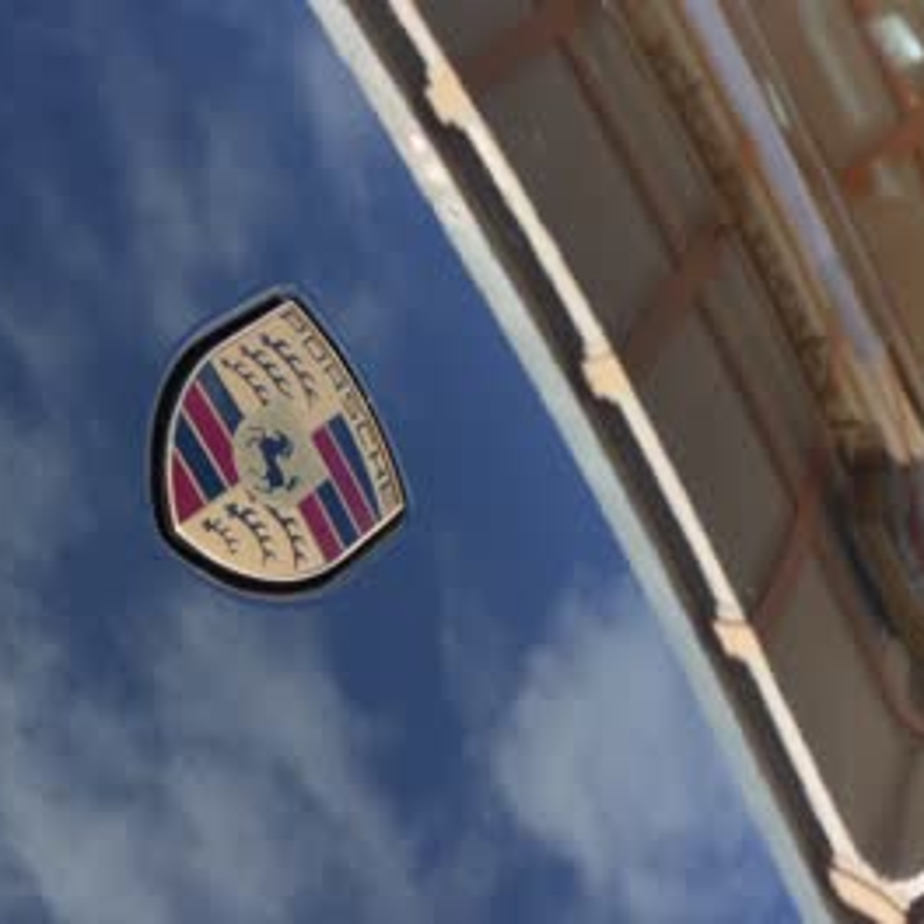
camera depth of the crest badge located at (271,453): 18 in
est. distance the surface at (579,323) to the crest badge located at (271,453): 3 in
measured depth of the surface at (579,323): 19 in
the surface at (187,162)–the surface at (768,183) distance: 6 in
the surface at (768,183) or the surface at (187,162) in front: The surface at (187,162)
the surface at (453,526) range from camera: 19 in
